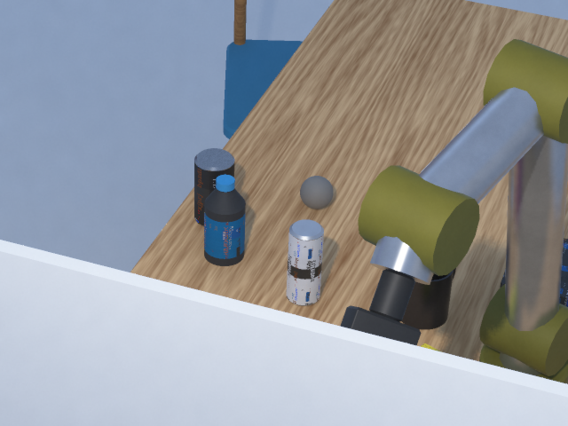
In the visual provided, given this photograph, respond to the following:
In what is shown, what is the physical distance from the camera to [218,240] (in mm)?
2474

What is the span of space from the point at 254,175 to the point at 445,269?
899 millimetres

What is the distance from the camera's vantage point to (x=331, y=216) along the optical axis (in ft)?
8.62

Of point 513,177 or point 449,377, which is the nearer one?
point 449,377

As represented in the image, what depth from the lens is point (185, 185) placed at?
3.97 m

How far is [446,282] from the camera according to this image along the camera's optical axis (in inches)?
92.54

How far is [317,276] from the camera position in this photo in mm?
2398

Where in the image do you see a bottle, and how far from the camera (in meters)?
(224, 224), 2.455 meters

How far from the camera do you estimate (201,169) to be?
8.275 ft

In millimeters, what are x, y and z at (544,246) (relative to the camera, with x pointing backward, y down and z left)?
(-2087, 45, -350)

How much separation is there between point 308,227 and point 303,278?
8.1 cm

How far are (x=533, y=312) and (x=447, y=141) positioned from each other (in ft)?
2.36

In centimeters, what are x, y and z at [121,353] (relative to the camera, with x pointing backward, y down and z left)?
(-180.6, 16.4, 18.9)

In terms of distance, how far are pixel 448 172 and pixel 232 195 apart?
2.112ft

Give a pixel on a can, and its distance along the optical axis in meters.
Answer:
[304, 262], 2.372 meters

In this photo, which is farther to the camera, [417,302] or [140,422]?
[417,302]

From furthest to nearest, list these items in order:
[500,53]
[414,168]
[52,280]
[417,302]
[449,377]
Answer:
1. [414,168]
2. [417,302]
3. [500,53]
4. [52,280]
5. [449,377]

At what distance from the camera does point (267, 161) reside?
9.064ft

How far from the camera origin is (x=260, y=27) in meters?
4.68
